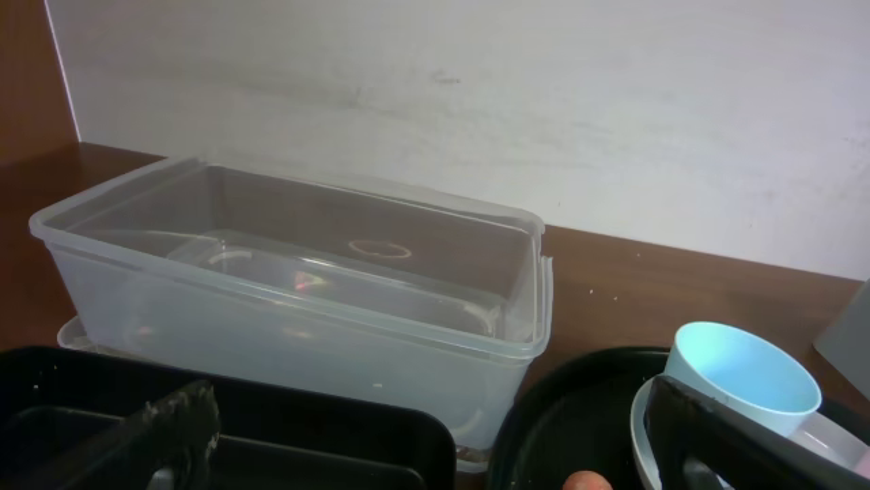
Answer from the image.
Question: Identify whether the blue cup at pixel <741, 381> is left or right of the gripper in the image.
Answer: Compared with the jaws, the blue cup at pixel <741, 381> is off to the right.

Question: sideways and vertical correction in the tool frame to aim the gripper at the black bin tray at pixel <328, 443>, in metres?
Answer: In the end effector's frame, pointing the fingers straight at the black bin tray at pixel <328, 443> calls for a shift of 0.066m left and 0.156m down.

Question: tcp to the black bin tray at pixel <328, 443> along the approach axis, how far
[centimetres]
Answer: In the pointing direction, the distance still to close between the jaws and the black bin tray at pixel <328, 443> is 11.9cm.

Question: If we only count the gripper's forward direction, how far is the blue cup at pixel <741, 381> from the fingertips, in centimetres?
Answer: Measured along the approach axis, the fingertips are short of the blue cup at pixel <741, 381> by 15.3cm.

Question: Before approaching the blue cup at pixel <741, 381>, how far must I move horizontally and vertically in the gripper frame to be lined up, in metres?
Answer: The sideways and vertical offset from the gripper's axis to the blue cup at pixel <741, 381> is 0.206m right and 0.139m down.

